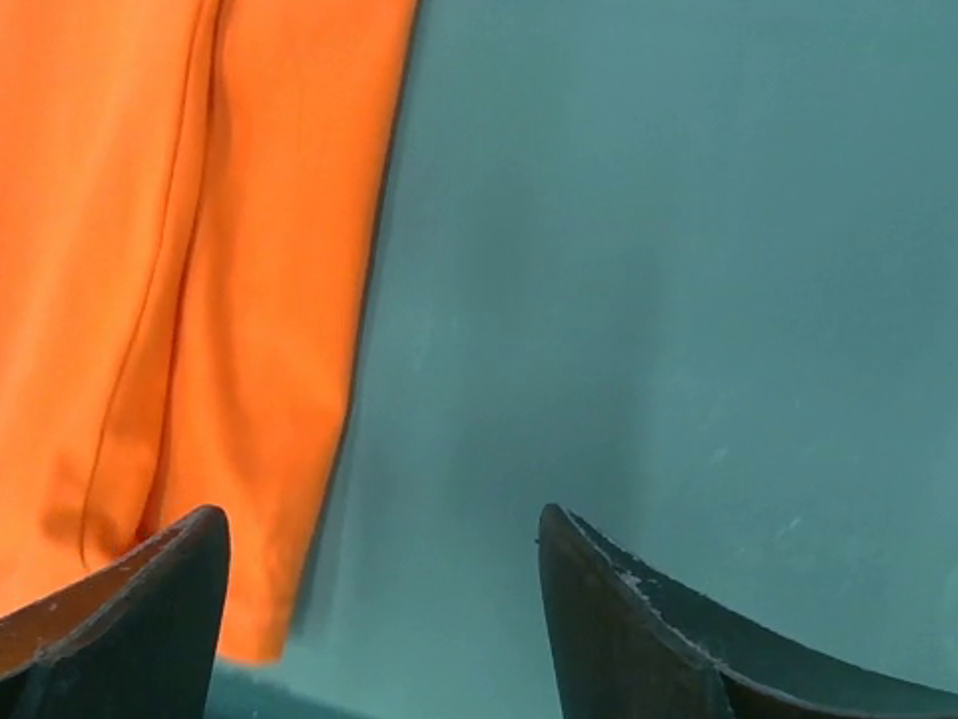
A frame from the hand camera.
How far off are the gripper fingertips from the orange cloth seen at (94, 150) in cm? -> About 12.2 centimeters
